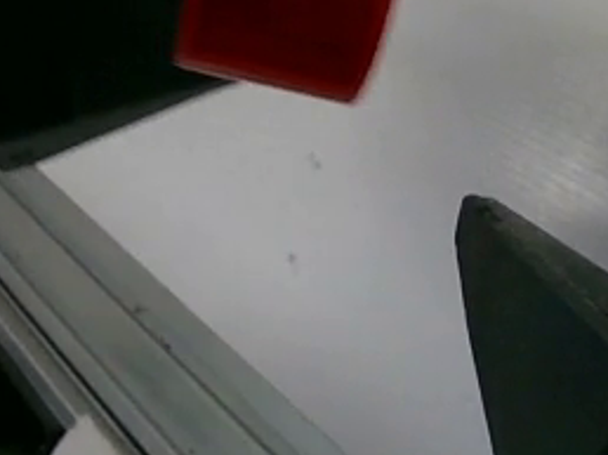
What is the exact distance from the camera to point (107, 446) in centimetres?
40.8

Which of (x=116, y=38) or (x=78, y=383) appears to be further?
(x=78, y=383)

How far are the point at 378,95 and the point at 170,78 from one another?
0.182 meters

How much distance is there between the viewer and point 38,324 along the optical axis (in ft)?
1.596

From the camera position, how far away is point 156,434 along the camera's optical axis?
1.343 feet

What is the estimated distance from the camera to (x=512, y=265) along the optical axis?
12.1 cm

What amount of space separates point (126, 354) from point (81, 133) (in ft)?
0.826

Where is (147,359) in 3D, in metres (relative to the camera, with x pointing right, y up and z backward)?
(-0.071, -0.059, -0.425)

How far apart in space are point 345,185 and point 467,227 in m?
0.221

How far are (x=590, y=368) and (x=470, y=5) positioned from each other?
0.902 ft

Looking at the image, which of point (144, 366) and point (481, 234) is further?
point (144, 366)

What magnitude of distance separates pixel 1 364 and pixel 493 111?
287 mm

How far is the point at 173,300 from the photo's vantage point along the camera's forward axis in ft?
1.379

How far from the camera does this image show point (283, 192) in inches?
15.29

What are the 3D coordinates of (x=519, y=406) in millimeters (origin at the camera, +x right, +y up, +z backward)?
(27, -22, -120)

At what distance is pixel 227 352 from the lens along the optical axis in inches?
15.40

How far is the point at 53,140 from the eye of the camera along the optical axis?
19.7cm

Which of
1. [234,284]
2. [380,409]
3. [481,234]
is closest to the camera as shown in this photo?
[481,234]

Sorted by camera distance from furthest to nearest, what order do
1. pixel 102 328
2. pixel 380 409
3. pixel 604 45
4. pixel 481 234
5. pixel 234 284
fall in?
pixel 102 328
pixel 234 284
pixel 380 409
pixel 604 45
pixel 481 234

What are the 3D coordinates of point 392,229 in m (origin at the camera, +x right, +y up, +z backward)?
(0.032, 0.000, -0.348)

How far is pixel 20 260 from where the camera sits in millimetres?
514

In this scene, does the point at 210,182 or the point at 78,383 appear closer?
the point at 210,182

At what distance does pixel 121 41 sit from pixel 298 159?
0.638ft
